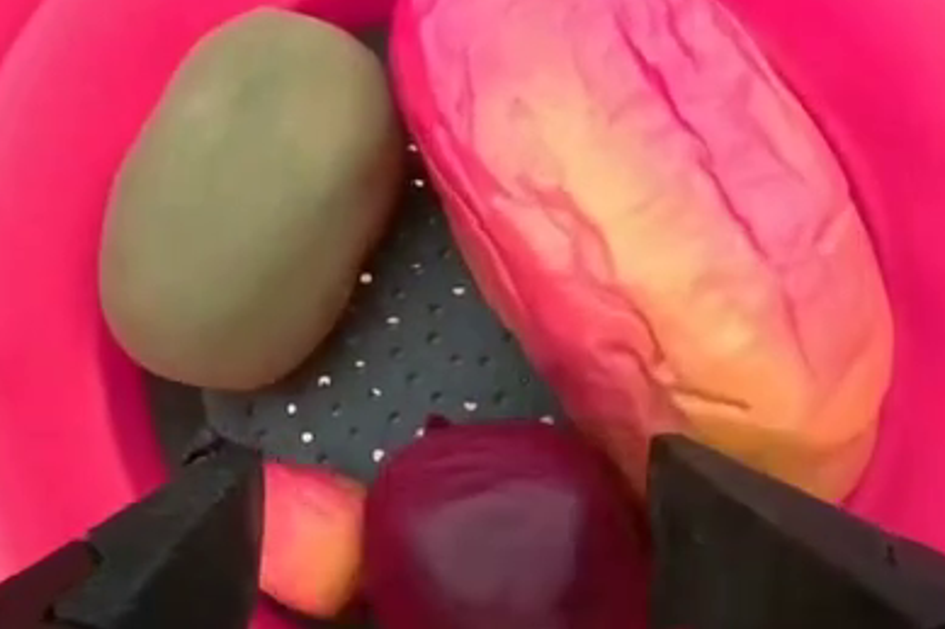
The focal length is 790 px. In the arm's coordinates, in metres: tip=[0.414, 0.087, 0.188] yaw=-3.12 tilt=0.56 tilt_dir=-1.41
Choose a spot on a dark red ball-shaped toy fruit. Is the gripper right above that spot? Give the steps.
Dark red ball-shaped toy fruit: pixel (501, 562)
Where the gripper would land: (453, 464)
Offset right in the picture ≈ 0.006 m
Offset up in the picture ≈ -0.013 m
Picture right, in the arm's axes = (cos(yaw), sin(yaw)) = (cos(-3.12), sin(-3.12)) = (-1.000, -0.022)
Picture up, in the arm's axes = (-sin(yaw), cos(yaw)) = (0.022, -1.000)
Move = offset right × picture right + offset up × picture up = 0.006 × (-1.000, -0.022) + (-0.013) × (0.022, -1.000) = (-0.006, 0.013) m
Goal = tip + move = (0.414, 0.087) + (-0.006, 0.013) = (0.408, 0.100) m
Length of the move = √((-0.006)² + 0.013²) = 0.014 m
Lined up (within 0.02 m)? 0.014 < 0.02, so yes
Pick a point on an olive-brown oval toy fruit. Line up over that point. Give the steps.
Olive-brown oval toy fruit: pixel (246, 197)
Where the gripper would land: (453, 464)
Offset right in the picture ≈ -0.033 m
Offset up in the picture ≈ 0.044 m
Picture right, in the arm's axes = (cos(yaw), sin(yaw)) = (cos(-3.12), sin(-3.12)) = (-1.000, -0.022)
Picture up, in the arm's axes = (-sin(yaw), cos(yaw)) = (0.022, -1.000)
Move = offset right × picture right + offset up × picture up = -0.033 × (-1.000, -0.022) + 0.044 × (0.022, -1.000) = (0.034, -0.043) m
Goal = tip + move = (0.414, 0.087) + (0.034, -0.043) = (0.448, 0.044) m
Length of the move = √(0.034² + (-0.043)²) = 0.055 m
Lined up to begin with (within 0.02 m)? 0.055 ≥ 0.02, so no
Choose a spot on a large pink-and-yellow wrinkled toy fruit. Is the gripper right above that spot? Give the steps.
Large pink-and-yellow wrinkled toy fruit: pixel (642, 197)
Where the gripper would land: (453, 464)
Offset right in the picture ≈ 0.027 m
Offset up in the picture ≈ 0.036 m
Picture right, in the arm's axes = (cos(yaw), sin(yaw)) = (cos(-3.12), sin(-3.12)) = (-1.000, -0.022)
Picture up, in the arm's axes = (-sin(yaw), cos(yaw)) = (0.022, -1.000)
Move = offset right × picture right + offset up × picture up = 0.027 × (-1.000, -0.022) + 0.036 × (0.022, -1.000) = (-0.026, -0.037) m
Goal = tip + move = (0.414, 0.087) + (-0.026, -0.037) = (0.388, 0.050) m
Length of the move = √((-0.026)² + (-0.037)²) = 0.045 m
Lined up (within 0.02 m)? 0.045 ≥ 0.02, so no
